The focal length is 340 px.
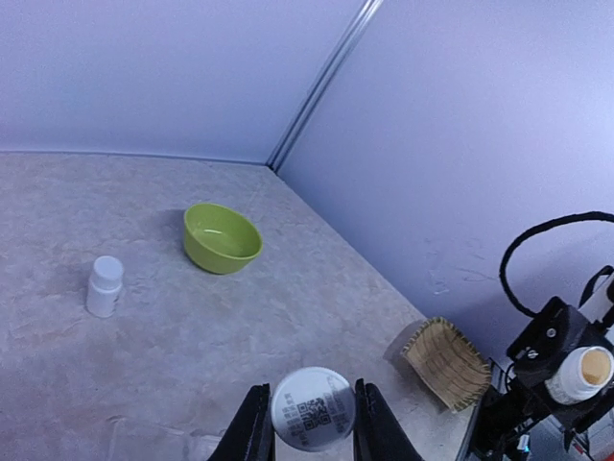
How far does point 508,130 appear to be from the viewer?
23.43 inches

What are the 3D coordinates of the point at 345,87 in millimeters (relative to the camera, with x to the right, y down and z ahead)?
(94, -359, 798)

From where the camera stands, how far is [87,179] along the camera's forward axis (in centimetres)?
43.0

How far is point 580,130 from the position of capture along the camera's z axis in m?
0.504

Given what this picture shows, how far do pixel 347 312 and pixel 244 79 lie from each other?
19.77 inches

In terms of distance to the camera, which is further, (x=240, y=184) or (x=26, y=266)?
(x=240, y=184)

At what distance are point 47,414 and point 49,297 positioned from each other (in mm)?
123

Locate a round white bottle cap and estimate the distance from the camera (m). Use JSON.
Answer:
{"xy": [314, 403], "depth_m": 0.085}

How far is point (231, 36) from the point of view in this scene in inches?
21.88

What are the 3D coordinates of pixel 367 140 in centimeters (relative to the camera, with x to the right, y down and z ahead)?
(14.2, -21.4, 78.1)

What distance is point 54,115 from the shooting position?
0.413 m

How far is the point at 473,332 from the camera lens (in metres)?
0.672

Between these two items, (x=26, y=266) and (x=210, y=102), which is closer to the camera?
(x=26, y=266)

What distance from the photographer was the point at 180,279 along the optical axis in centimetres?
39.1

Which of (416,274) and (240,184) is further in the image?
(416,274)

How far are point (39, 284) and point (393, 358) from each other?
18.91 inches

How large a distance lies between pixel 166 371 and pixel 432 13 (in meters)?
0.851

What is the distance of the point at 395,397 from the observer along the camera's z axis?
414 millimetres
